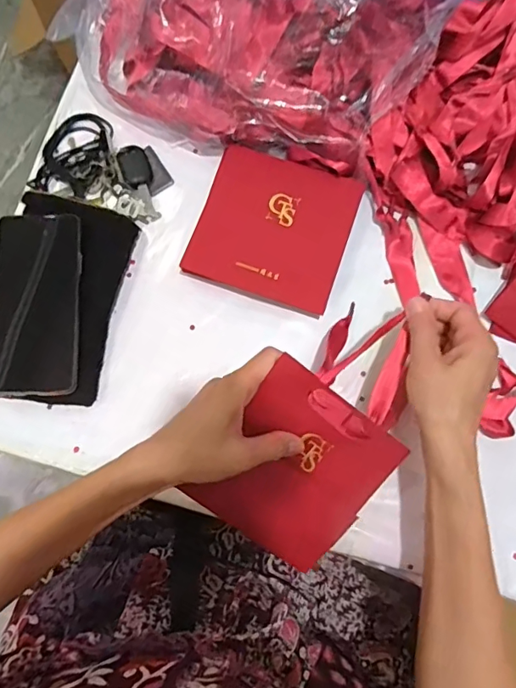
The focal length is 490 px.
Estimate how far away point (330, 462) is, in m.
0.385
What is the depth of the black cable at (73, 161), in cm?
49.5
